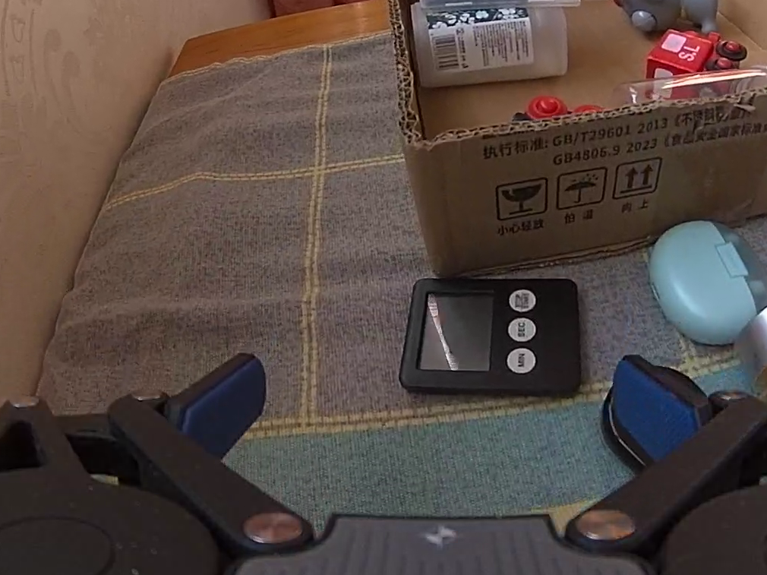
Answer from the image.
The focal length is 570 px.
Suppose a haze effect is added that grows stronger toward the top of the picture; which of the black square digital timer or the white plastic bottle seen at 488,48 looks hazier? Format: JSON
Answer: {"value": "the white plastic bottle"}
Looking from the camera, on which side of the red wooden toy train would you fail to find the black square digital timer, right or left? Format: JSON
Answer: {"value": "right"}
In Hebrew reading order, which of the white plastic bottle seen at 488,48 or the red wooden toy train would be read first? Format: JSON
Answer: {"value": "the red wooden toy train"}
